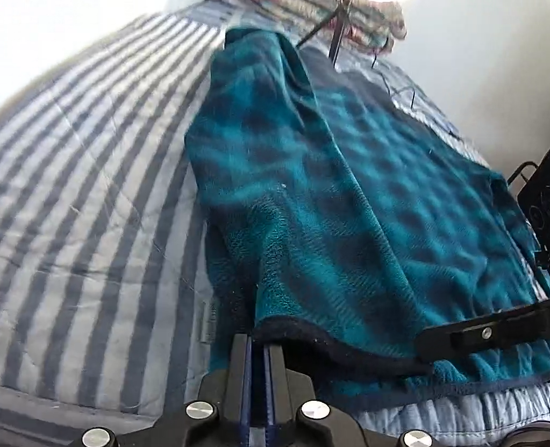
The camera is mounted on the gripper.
Pick the nearer of pixel [199, 208] and the striped bed near [38, 222].
A. pixel [199, 208]
B. the striped bed near [38, 222]
Answer: B
what is distance of pixel [440, 13] to the camera
A. 149 centimeters
B. 218 centimeters
Answer: A
What is the depth value of pixel [445, 197]?
A. 46 centimeters
B. 31 centimeters
Answer: A
From pixel [481, 305], how far is the striped bed near [38, 222]?
A. 8 centimeters
B. 85 centimeters
C. 39 centimeters
D. 18 centimeters
Answer: C
Distance of pixel [445, 197] relative to pixel [136, 236]?
A. 22 centimeters
B. 31 centimeters
C. 44 centimeters
Answer: C
Estimate depth: pixel [481, 305].
A. 29 centimeters
B. 54 centimeters
Answer: A
What's the depth of pixel [171, 218] in this frame?
A. 42 centimeters
B. 22 centimeters
Answer: B
